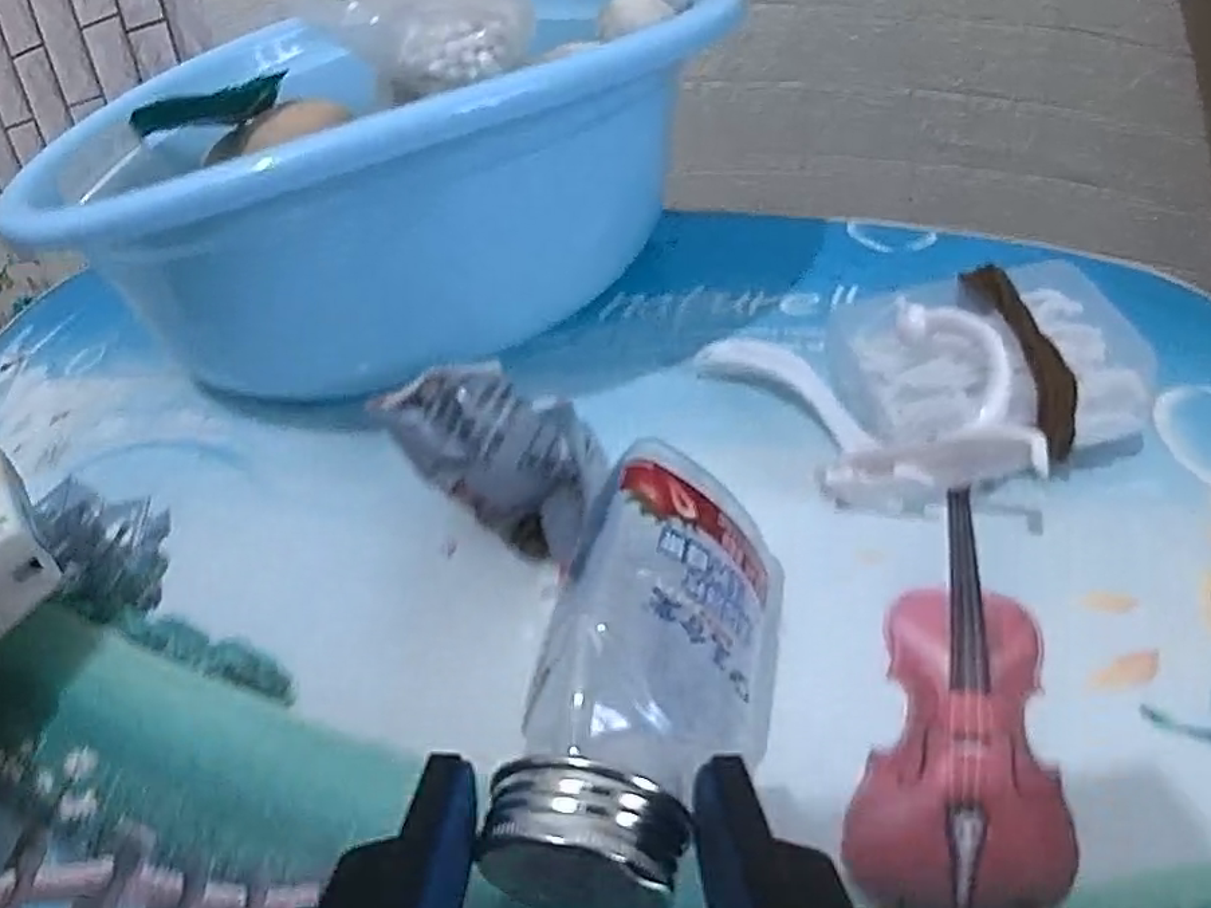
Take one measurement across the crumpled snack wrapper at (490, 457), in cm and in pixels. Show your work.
Real size ≈ 2.7 cm
Edges: (458, 500), (535, 400)
Size in the image = √((535 − 458)² + (500 − 400)²) = 126 px
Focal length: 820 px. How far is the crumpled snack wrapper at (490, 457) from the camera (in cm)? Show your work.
Distance = focal length × real size / size in the image = 820 × 2.7 / 126 = 17.6 cm
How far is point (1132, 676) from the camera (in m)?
0.15
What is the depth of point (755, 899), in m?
0.08
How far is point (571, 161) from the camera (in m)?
0.19
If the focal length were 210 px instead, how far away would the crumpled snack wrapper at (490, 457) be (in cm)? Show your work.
Distance = focal length × real size / size in the image = 210 × 2.7 / 126 = 4.5 cm
